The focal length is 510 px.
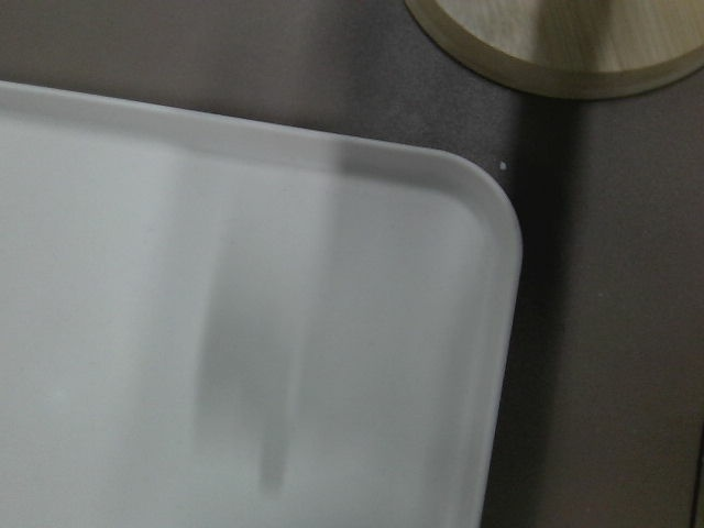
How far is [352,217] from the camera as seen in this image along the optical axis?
0.191 metres

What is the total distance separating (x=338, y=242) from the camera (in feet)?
0.622

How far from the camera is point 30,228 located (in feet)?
0.658

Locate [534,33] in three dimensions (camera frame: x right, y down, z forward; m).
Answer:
(0.066, -0.083, 0.185)

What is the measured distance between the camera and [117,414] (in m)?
0.186

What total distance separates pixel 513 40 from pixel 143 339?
0.574 ft

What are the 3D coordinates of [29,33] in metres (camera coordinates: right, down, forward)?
(-0.137, -0.097, 0.214)

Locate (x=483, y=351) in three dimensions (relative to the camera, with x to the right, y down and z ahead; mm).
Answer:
(46, 32, 180)

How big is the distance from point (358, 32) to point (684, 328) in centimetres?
16.3

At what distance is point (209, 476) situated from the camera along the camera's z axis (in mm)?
180

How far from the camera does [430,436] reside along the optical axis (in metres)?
0.177

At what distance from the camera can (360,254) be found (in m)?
0.188

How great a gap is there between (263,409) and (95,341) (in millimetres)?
69

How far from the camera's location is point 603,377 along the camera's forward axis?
17.5 centimetres

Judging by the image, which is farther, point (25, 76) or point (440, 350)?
point (25, 76)

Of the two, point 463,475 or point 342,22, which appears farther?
point 342,22

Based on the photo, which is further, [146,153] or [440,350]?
[146,153]

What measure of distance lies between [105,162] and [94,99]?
0.091 ft

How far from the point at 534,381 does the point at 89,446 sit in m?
0.161

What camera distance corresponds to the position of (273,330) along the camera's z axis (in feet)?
0.612

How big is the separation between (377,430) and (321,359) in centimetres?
3.2
